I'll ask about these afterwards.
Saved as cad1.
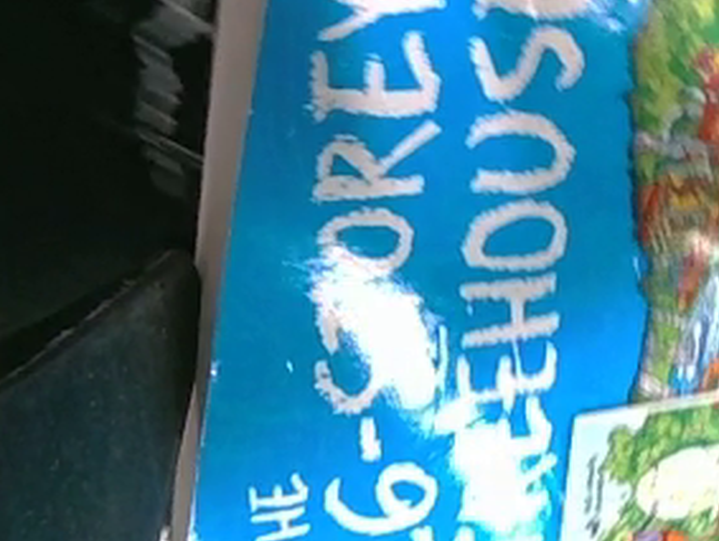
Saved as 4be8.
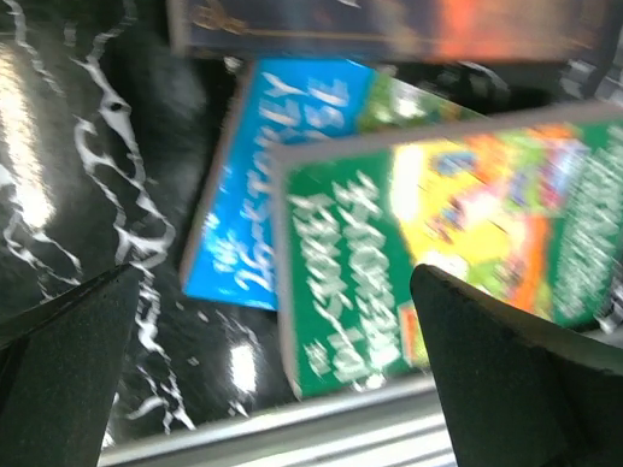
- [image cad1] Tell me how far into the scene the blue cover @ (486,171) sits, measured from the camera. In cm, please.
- 13.9 centimetres
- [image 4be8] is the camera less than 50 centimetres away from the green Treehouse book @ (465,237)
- yes
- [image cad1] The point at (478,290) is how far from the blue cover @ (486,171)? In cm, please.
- 1.9 centimetres
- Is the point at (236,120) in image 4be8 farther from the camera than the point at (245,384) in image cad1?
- yes
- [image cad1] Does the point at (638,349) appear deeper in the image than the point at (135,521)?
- yes
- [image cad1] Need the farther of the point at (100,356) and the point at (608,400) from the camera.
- the point at (608,400)
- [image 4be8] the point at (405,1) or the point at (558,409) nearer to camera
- the point at (558,409)
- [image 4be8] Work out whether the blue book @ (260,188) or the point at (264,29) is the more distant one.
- the blue book @ (260,188)
